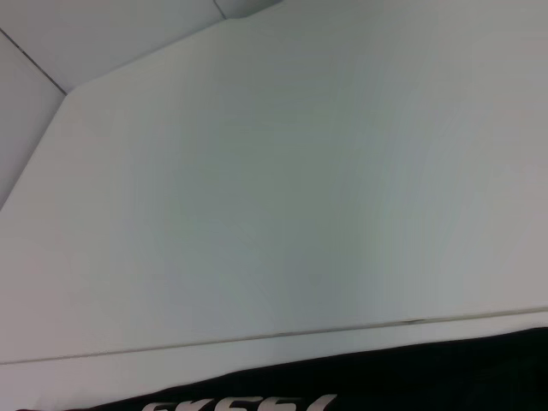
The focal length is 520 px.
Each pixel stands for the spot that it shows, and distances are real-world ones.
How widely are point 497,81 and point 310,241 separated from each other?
225mm

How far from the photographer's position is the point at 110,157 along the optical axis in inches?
31.18

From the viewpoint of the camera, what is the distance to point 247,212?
1.798ft

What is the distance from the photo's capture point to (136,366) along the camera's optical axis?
1.632 feet

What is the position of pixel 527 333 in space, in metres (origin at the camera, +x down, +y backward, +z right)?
(0.080, -0.330, 0.157)

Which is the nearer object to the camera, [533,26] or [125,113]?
[533,26]

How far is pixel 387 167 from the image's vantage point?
0.484 metres

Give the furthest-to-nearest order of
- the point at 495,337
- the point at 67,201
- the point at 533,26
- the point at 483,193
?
1. the point at 67,201
2. the point at 533,26
3. the point at 483,193
4. the point at 495,337

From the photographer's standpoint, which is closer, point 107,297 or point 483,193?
point 483,193

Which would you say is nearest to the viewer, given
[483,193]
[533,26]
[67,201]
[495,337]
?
[495,337]

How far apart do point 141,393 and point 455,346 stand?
0.283 metres

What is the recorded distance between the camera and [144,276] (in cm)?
57.4

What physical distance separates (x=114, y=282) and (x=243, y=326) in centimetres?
20.9

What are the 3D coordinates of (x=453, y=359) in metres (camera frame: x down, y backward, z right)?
(0.100, -0.342, 0.114)

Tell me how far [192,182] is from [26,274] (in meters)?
0.276

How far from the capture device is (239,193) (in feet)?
1.887

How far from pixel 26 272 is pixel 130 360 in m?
0.292

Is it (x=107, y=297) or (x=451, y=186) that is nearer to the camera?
(x=451, y=186)

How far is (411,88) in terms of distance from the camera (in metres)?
0.533

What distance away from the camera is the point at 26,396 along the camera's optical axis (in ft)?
1.827

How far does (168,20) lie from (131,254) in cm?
46.2

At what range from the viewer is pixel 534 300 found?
0.346 m

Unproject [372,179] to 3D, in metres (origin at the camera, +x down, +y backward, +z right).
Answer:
(-0.026, -0.484, 0.088)
